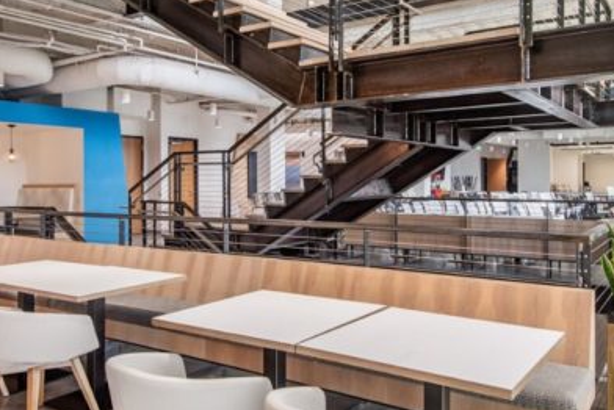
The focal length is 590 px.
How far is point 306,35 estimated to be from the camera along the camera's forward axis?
15.0 feet

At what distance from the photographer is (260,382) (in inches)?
87.7

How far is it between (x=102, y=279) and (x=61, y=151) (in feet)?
25.8

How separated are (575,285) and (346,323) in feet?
4.74

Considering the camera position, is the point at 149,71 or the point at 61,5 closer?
the point at 61,5

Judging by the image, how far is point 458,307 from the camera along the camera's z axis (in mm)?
3357

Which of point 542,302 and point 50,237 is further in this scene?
point 50,237

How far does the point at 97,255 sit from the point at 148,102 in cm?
859

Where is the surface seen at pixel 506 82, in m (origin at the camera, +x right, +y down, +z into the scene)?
(1.17, -0.73, 3.45)

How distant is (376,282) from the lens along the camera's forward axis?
3637 millimetres

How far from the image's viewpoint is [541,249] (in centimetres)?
788

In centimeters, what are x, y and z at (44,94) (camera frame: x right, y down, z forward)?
(-479, -202, 1049)

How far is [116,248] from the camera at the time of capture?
502 cm

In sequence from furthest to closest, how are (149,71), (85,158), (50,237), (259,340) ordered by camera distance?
(85,158), (149,71), (50,237), (259,340)

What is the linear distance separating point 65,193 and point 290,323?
29.4 ft

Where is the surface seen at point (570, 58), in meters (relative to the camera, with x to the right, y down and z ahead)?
(1.48, -0.83, 3.30)

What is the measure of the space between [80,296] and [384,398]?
1783 mm

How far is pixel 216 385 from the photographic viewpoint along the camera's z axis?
2.12 metres

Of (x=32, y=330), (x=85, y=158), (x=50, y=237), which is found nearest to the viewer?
(x=32, y=330)

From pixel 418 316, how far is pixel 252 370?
1.48m

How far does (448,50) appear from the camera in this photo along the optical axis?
3683 millimetres

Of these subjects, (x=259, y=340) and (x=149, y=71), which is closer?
(x=259, y=340)

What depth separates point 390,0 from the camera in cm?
686
